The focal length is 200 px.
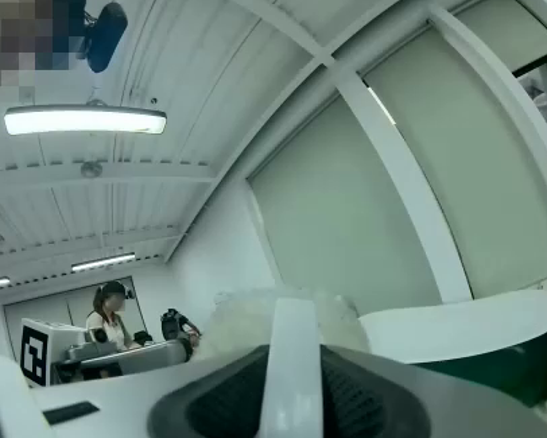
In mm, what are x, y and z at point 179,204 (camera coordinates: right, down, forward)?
(-1482, -251, 3143)

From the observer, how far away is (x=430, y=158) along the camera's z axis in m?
1.190

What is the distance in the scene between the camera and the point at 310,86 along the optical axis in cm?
168.9

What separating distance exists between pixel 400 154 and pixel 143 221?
3.571m

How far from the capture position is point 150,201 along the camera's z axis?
2.713m

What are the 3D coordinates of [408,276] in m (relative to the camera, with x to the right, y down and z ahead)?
(1.037, 0.431, 1.320)

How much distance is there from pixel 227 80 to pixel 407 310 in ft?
7.508

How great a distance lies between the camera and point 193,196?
3.077 metres

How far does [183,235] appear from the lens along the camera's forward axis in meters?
3.814

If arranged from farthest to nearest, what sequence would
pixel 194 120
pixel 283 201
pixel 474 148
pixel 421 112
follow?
pixel 283 201 → pixel 194 120 → pixel 421 112 → pixel 474 148

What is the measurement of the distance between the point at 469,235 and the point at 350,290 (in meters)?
1.069

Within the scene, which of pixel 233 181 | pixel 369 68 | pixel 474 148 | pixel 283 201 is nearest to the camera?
pixel 474 148

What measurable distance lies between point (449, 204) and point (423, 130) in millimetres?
569

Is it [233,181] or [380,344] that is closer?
[380,344]

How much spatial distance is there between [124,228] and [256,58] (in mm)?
3095

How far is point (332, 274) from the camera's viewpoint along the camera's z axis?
181.7cm

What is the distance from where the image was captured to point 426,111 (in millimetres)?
1175

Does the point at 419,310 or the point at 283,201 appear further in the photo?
the point at 283,201

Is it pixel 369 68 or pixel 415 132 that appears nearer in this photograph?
pixel 415 132

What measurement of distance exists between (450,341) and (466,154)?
4.145ft

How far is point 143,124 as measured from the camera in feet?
4.322

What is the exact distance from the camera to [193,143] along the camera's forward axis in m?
2.132

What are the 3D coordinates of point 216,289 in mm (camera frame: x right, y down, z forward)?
(-954, 1128, 3185)
